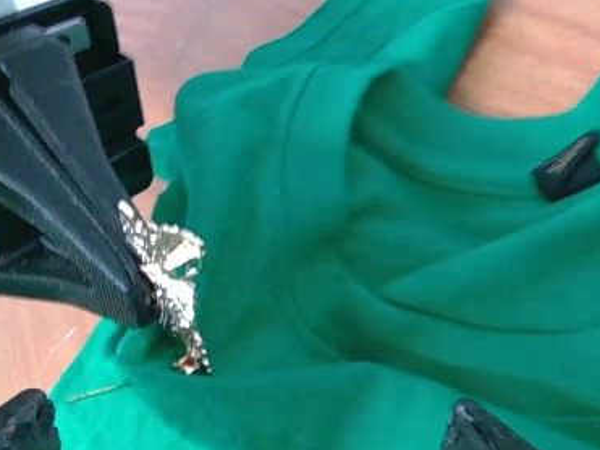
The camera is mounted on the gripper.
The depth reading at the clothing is 18cm.
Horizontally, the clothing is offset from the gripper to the right.
